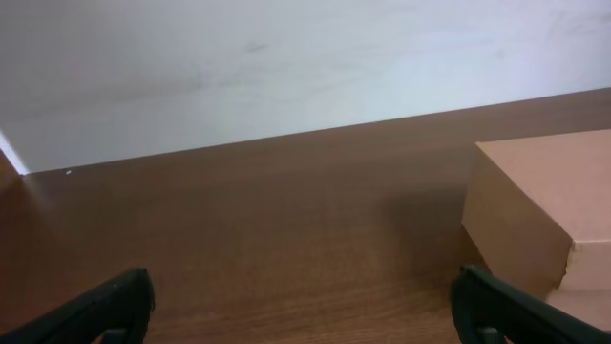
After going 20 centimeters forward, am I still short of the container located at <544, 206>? no
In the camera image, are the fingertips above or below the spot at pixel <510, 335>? above
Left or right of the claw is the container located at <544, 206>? right
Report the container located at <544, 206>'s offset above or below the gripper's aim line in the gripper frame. 4.0 centimeters down
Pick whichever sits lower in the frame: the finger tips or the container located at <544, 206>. the finger tips
